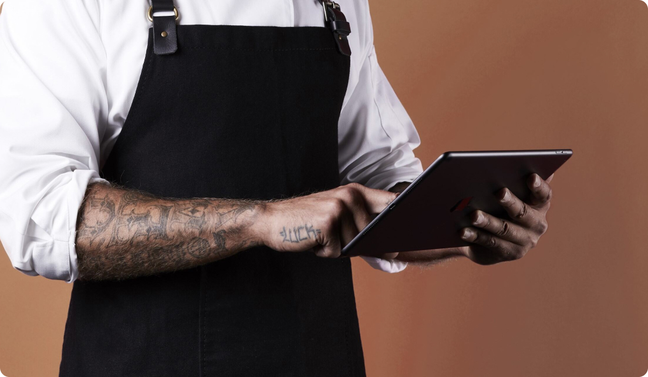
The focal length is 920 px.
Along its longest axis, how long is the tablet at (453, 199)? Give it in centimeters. 26.5
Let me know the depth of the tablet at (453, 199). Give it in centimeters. 98.1
